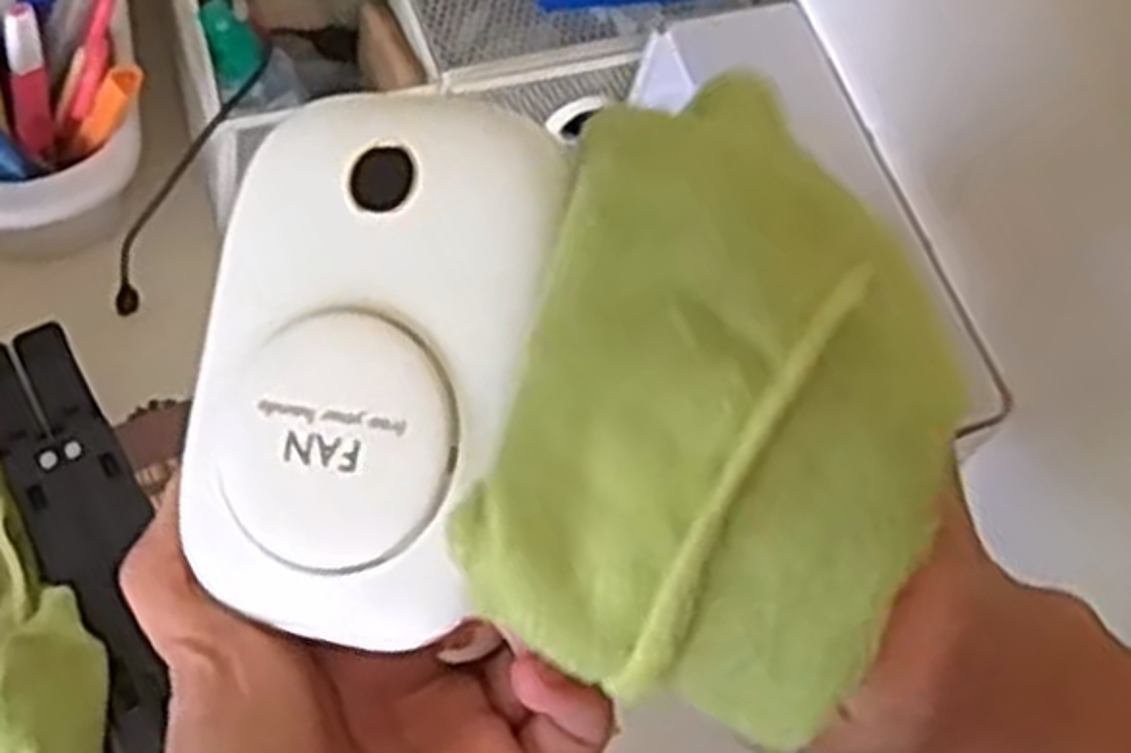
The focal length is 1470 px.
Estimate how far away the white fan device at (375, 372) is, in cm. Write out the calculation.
Endpoints: (428, 88), (307, 641)
Physical size ≈ 12.5 cm
Size in pixels = √((428 − 307)² + (641 − 88)²) = 566 px
Distance from the camera = focal length × physical size / size in pixels = 1470 × 12.5 / 566 = 32.5 cm
